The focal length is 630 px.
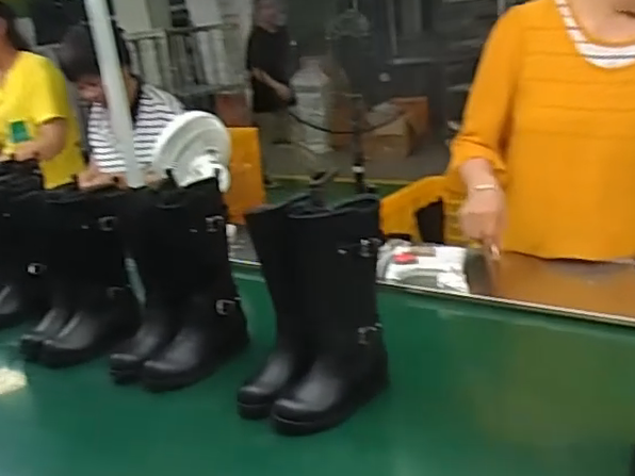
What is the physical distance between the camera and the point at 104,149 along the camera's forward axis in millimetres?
2032

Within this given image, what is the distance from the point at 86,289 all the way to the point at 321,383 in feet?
1.753

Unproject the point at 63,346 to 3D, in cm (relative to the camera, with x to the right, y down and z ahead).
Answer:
(-48.7, 21.0, 115.9)

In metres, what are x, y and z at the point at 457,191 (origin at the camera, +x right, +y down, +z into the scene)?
(0.278, -0.088, 1.304)

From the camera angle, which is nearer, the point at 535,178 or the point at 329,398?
the point at 329,398

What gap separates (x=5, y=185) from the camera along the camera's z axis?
1.276 m

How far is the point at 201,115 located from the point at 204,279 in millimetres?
697

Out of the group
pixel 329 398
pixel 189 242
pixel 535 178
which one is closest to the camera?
pixel 329 398

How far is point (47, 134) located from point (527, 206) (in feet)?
5.385

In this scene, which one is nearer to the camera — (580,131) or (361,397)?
(361,397)

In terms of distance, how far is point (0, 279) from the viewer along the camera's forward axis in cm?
137.5

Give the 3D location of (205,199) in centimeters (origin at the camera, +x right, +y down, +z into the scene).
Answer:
(-18.1, -5.7, 99.9)

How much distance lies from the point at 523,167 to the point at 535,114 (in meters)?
0.107

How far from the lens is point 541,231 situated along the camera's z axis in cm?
132.9

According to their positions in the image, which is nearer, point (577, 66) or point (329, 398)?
point (329, 398)

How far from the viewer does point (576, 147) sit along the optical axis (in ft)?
4.014

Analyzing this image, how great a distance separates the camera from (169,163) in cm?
161.9

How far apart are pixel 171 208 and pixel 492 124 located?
0.671 metres

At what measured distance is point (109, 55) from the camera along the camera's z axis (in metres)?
1.566

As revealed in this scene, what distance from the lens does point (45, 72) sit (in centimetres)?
221.3

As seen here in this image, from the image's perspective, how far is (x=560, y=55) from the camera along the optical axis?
1.179 m

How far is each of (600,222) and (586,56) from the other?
307 mm

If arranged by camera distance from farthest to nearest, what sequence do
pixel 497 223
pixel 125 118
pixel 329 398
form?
pixel 125 118
pixel 497 223
pixel 329 398
